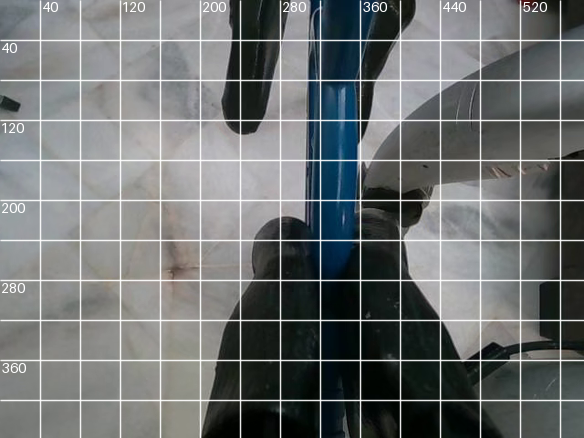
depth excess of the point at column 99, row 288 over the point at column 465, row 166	40.2 centimetres
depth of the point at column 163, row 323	74.7 centimetres
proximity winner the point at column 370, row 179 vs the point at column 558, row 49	The point at column 558, row 49
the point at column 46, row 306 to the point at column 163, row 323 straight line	23.9 centimetres
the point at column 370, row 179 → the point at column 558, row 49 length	24.5 centimetres
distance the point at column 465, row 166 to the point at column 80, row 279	75.2 centimetres
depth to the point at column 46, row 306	73.6 centimetres
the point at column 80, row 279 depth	75.4 centimetres
